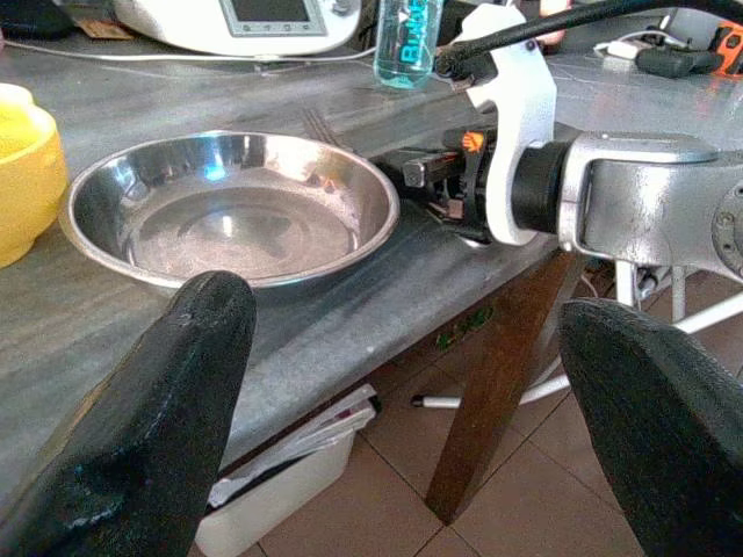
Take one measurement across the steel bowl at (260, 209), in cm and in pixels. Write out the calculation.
Actual size ≈ 15.4 cm
Endpoints: (64, 207), (400, 211)
Size in the image = sqrt((400 - 64)^2 + (211 - 207)^2) = 336 px
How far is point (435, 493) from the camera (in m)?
0.826
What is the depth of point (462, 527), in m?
0.854
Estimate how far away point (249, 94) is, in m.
0.464
